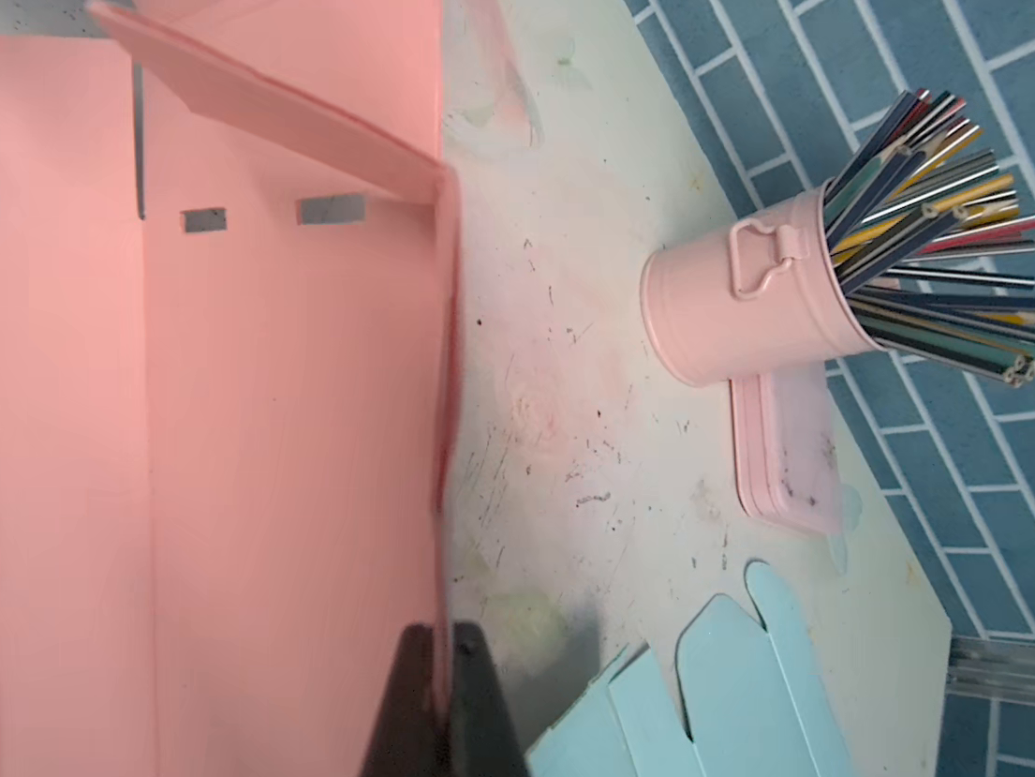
the pencil cup width across = 11.2 cm
